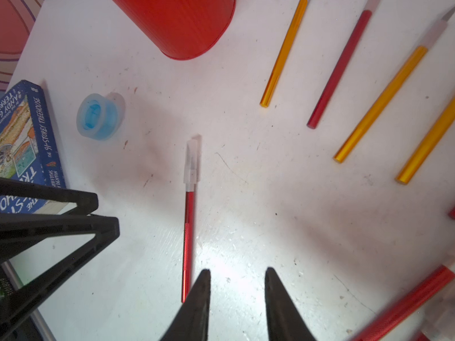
If the book @ 15,146 and the red cup @ 184,26 were slid sideways until both sat on one line of sight from the camera, which would block the view of the other, the red cup @ 184,26 or the book @ 15,146?
Answer: the red cup
Suppose a robot must pull the book @ 15,146, not push it, so it lines up with the image centre. Which side of the book @ 15,146 should the gripper hold, right or left?
Answer: right
To approach the book @ 15,146 from the side facing the red cup @ 184,26, do I come in from the right or left, in the camera view?
Answer: right
